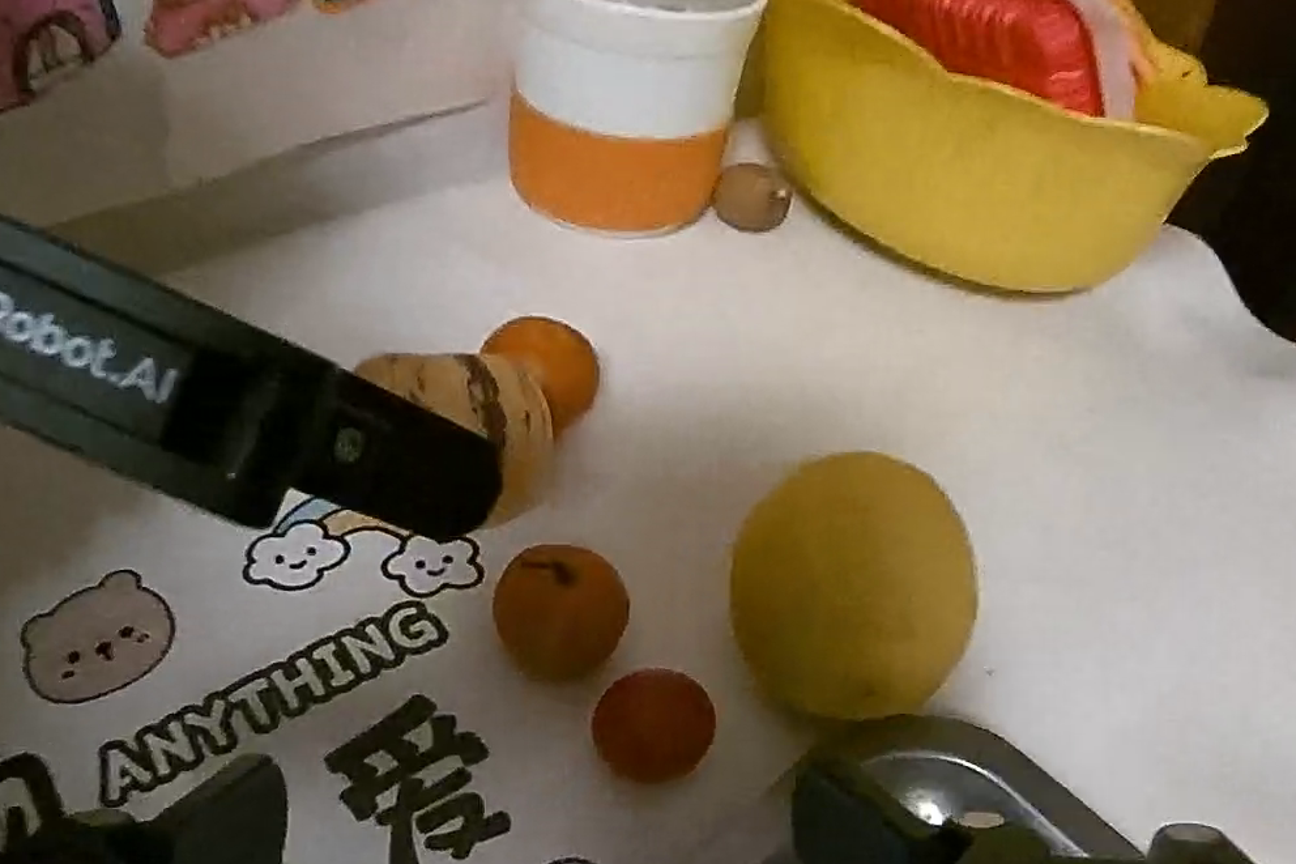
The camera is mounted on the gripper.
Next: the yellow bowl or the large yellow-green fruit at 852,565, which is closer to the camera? large yellow-green fruit
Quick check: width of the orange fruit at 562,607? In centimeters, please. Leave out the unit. 2.9
